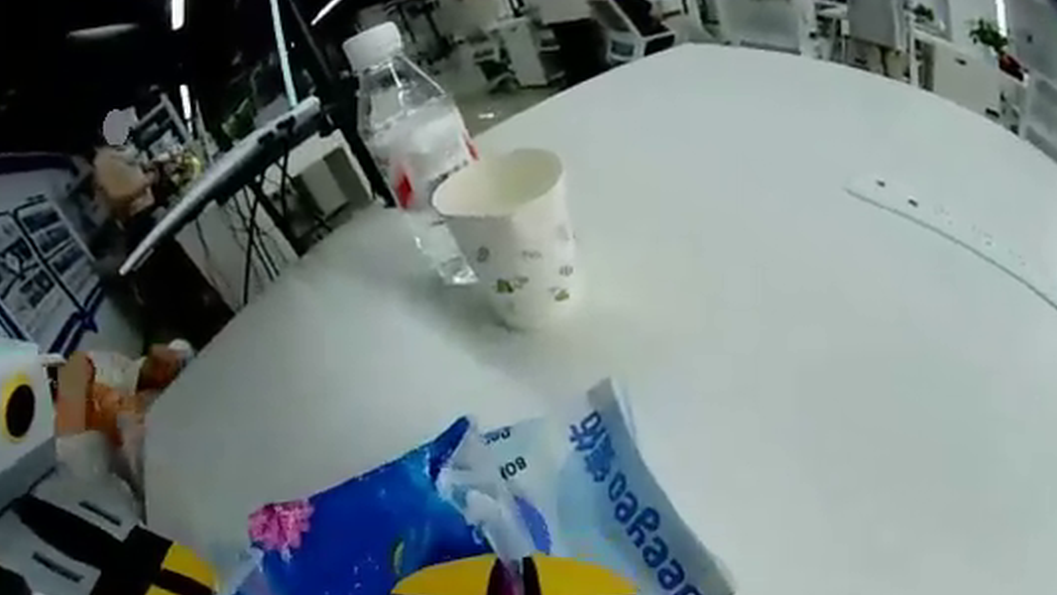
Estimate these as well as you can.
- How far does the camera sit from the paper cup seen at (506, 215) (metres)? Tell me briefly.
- Along the camera's viewing axis, the paper cup seen at (506, 215) is 0.166 m out.
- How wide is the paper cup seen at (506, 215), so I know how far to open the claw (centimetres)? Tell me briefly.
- To grasp the paper cup seen at (506, 215), the gripper must open about 5.1 cm.
